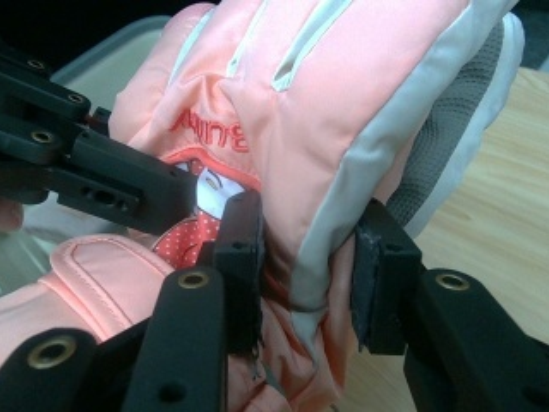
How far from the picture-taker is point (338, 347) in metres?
0.095

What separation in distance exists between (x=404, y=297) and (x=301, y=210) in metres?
0.028

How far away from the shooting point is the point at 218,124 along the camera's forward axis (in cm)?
10.0

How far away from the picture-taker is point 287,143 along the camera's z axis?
8.4 cm

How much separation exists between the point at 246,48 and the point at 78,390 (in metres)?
0.082

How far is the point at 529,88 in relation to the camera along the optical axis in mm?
346

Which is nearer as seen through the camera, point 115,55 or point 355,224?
point 355,224

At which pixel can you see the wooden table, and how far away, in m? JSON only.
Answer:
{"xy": [537, 196], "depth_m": 0.279}

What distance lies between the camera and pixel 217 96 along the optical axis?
0.329 feet

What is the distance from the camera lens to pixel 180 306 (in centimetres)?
6.0

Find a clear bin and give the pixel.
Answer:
[114, 45]

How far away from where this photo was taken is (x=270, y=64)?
0.090 m

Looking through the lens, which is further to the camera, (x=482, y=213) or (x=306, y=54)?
(x=482, y=213)

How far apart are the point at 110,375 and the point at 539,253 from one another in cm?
28.4

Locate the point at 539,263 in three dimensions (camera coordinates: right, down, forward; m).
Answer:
(0.176, 0.038, 0.251)

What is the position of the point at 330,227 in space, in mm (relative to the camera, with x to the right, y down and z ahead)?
(12, 5, 84)

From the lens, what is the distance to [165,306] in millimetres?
60

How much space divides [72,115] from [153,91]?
2.6cm

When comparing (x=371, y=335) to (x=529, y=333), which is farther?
(x=529, y=333)

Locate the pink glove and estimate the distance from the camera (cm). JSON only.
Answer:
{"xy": [313, 95], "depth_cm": 7.9}
